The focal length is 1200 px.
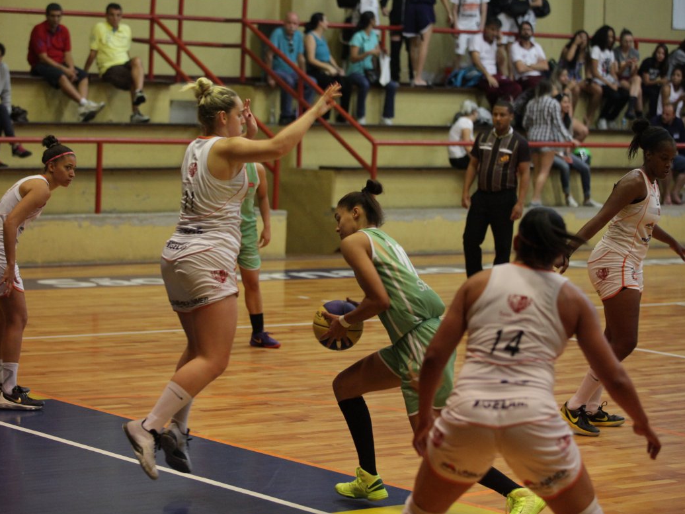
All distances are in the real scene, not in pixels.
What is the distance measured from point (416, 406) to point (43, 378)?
3955mm

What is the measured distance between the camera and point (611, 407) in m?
8.07

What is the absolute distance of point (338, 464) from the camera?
248 inches

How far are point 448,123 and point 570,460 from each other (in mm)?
16403

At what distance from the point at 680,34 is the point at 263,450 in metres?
20.0

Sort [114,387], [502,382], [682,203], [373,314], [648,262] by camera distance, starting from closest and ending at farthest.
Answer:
[502,382] < [373,314] < [114,387] < [648,262] < [682,203]

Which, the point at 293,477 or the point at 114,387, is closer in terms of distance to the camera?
the point at 293,477

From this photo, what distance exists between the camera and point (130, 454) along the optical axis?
6.34 m

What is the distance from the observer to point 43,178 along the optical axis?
7181 mm

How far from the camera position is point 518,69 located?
1981cm

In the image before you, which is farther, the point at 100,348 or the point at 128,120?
the point at 128,120

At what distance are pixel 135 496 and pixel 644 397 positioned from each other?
4097mm

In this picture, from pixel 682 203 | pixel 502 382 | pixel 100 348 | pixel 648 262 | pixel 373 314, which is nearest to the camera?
pixel 502 382

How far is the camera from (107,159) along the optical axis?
53.6ft

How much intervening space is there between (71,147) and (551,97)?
723cm

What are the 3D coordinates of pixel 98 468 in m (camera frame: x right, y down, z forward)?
(-1.23, 1.07, 6.02)

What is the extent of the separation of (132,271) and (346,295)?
3038 mm

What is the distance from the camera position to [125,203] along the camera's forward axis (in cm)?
1609

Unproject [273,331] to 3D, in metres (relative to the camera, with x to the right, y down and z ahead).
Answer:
(-0.62, 0.66, 10.69)

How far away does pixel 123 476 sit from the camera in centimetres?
590

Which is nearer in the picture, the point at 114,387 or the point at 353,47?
the point at 114,387

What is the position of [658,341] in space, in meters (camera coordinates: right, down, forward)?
(2.81, 0.75, 10.72)

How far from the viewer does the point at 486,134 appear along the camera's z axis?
11612mm
